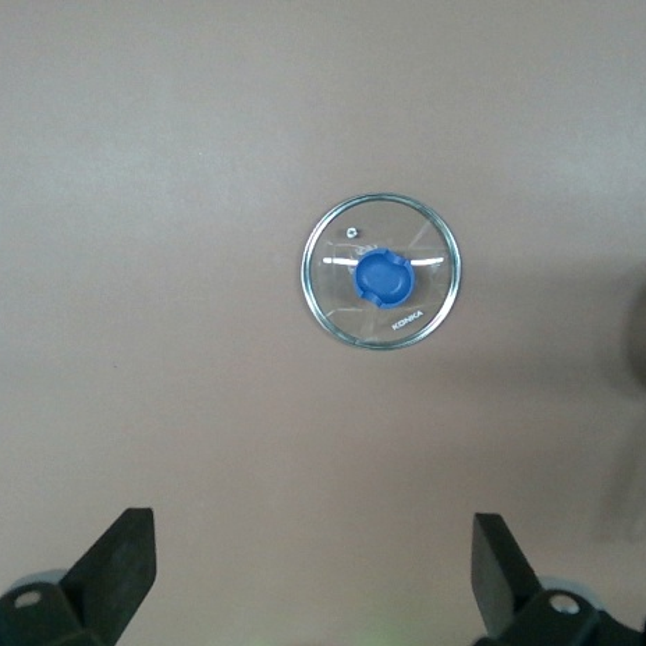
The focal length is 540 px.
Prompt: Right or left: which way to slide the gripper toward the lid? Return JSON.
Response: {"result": "right"}

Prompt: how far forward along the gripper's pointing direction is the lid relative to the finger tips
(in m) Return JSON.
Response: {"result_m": 0.389}

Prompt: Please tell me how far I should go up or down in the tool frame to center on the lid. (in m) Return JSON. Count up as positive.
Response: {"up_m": 0.100}

